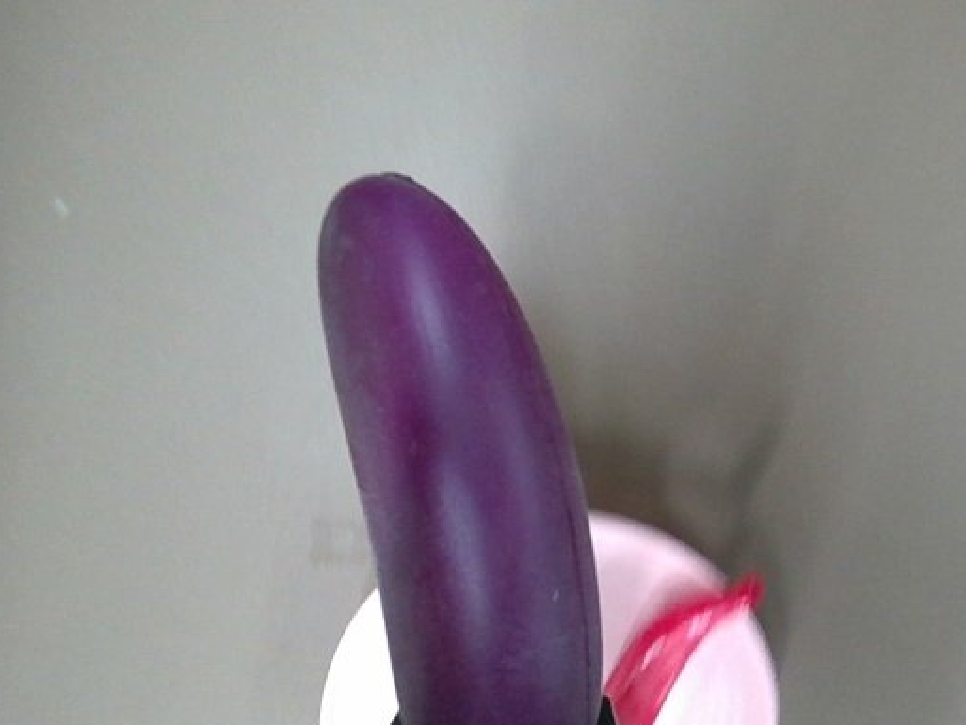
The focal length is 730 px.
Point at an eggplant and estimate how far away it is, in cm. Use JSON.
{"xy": [460, 447], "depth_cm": 10.4}
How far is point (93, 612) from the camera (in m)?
0.321
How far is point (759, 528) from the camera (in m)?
0.322
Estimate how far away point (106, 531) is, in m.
0.314
